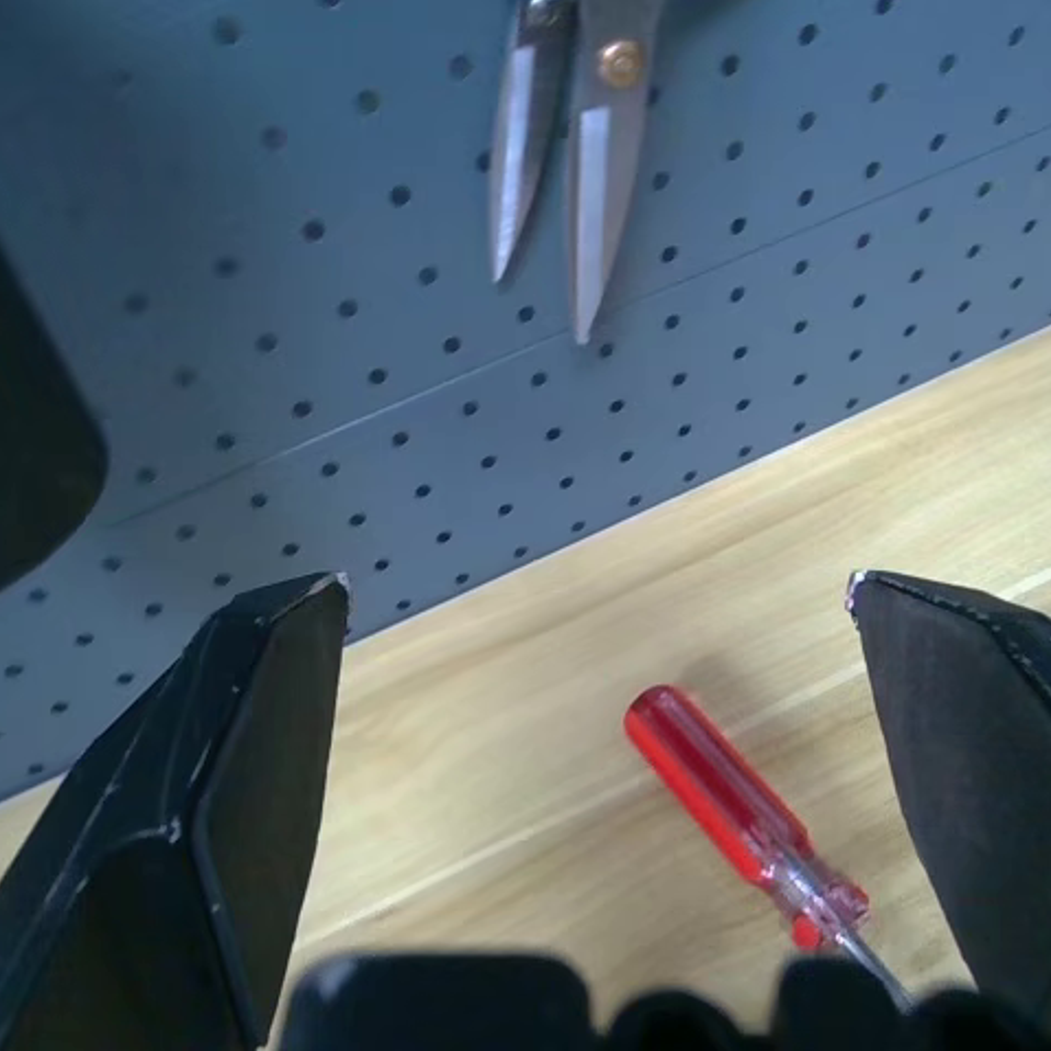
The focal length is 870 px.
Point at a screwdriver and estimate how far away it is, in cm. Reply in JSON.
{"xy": [720, 788], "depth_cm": 24.3}
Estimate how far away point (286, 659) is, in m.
0.081
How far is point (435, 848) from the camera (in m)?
0.277
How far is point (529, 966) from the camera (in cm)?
5.2
